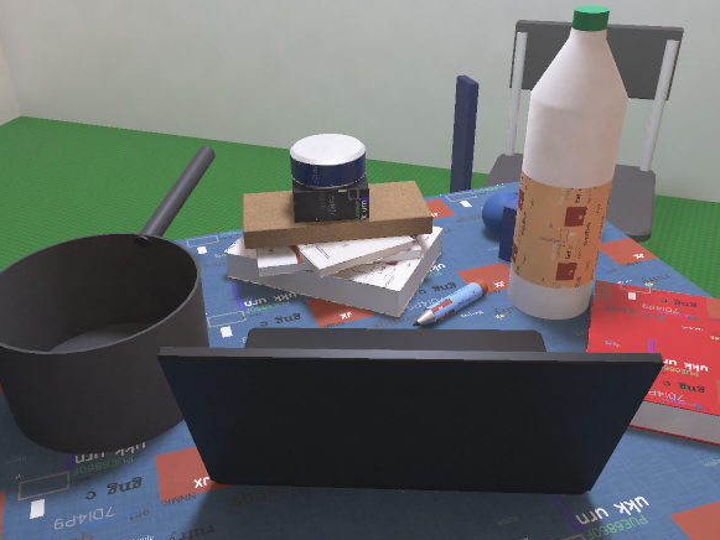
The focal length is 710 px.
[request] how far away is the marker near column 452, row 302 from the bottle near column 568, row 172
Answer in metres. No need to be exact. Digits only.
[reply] 0.18
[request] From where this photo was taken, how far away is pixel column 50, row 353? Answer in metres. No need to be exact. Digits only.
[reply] 0.55
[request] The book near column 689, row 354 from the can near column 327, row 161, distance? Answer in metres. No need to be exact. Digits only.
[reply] 0.40
